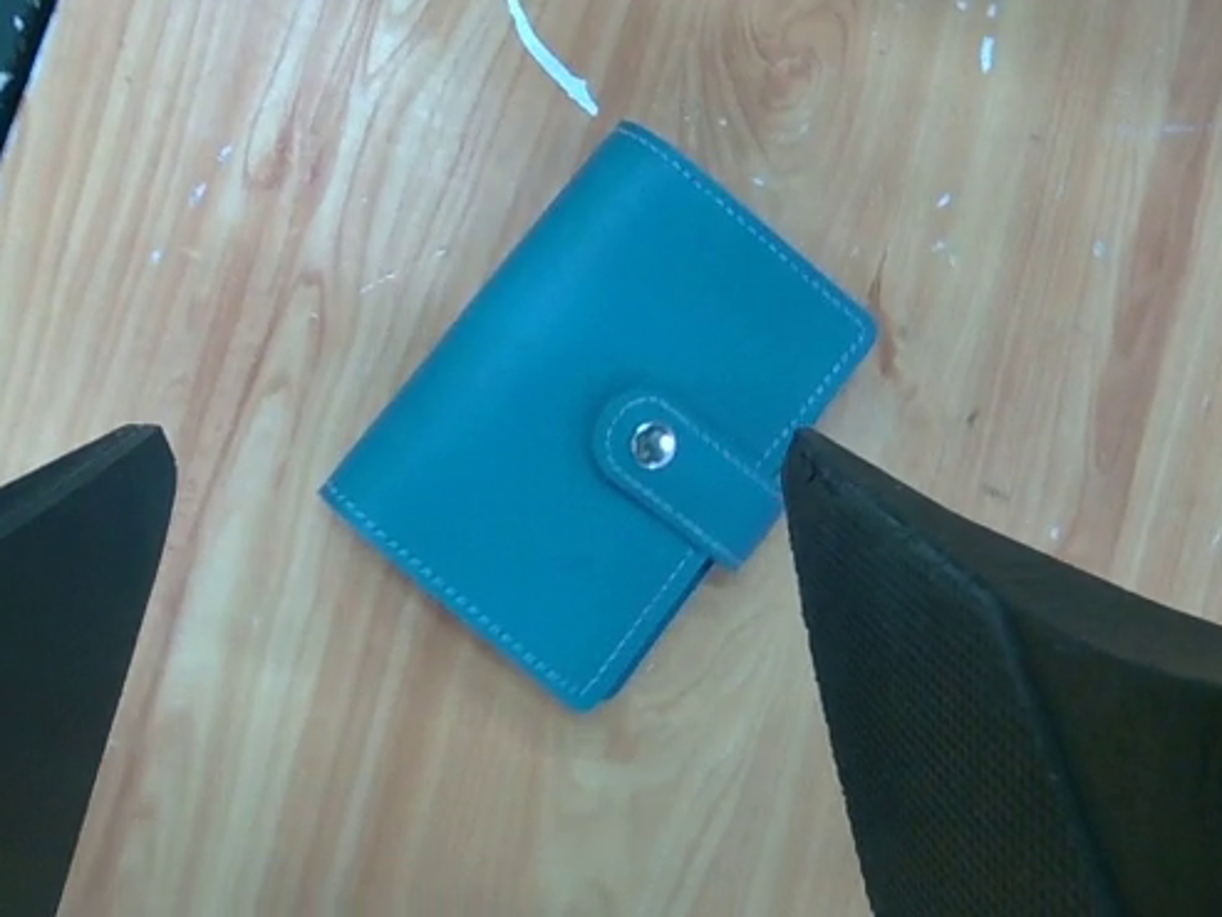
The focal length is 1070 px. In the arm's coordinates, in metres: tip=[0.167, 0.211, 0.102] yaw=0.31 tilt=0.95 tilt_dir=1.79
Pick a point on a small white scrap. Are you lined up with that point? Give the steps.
Small white scrap: at (526, 35)
Going straight down, the gripper lands at: (433, 438)
Offset right in the image ≈ 0.021 m
Offset up in the image ≈ 0.093 m
Image right, in the arm's axes = (cos(yaw), sin(yaw)) = (cos(0.31), sin(0.31)) = (0.952, 0.305)
Image up, in the arm's axes = (-sin(yaw), cos(yaw)) = (-0.305, 0.952)
Move = offset right × image right + offset up × image up = 0.021 × (0.952, 0.305) + 0.093 × (-0.305, 0.952) = (-0.008, 0.095) m
Goal = tip + move = (0.167, 0.211) + (-0.008, 0.095) = (0.159, 0.306) m
Distance to move = √((-0.008)² + 0.095²) = 0.095 m
Lined up (within 0.02 m)? 0.095 ≥ 0.02, so no
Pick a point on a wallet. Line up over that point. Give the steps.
Wallet: at (556, 477)
Going straight down, the gripper lands at: (433, 438)
Offset right in the image ≈ 0.025 m
Offset up in the image ≈ -0.007 m
Image right, in the arm's axes = (cos(yaw), sin(yaw)) = (cos(0.31), sin(0.31)) = (0.952, 0.305)
Image up, in the arm's axes = (-sin(yaw), cos(yaw)) = (-0.305, 0.952)
Move = offset right × image right + offset up × image up = 0.025 × (0.952, 0.305) + (-0.007) × (-0.305, 0.952) = (0.026, 0.001) m
Goal = tip + move = (0.167, 0.211) + (0.026, 0.001) = (0.193, 0.212) m
Distance to move = √(0.026² + 0.001²) = 0.026 m
Lined up before the move (within 0.02 m)? 0.026 ≥ 0.02, so no
